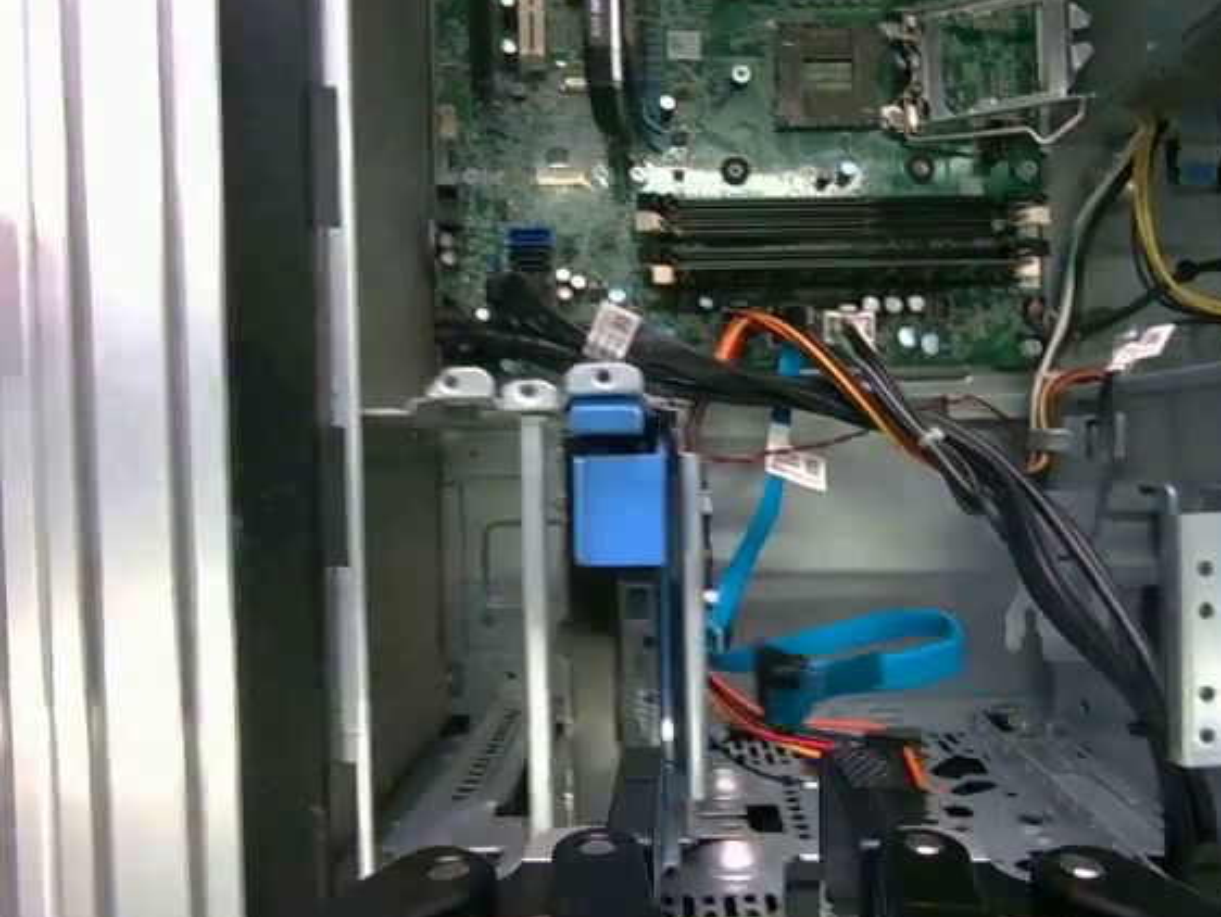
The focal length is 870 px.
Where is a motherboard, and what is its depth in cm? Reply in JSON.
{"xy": [707, 120], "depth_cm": 34.5}
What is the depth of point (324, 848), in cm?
18.9
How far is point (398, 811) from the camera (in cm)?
24.7
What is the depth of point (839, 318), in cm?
32.3
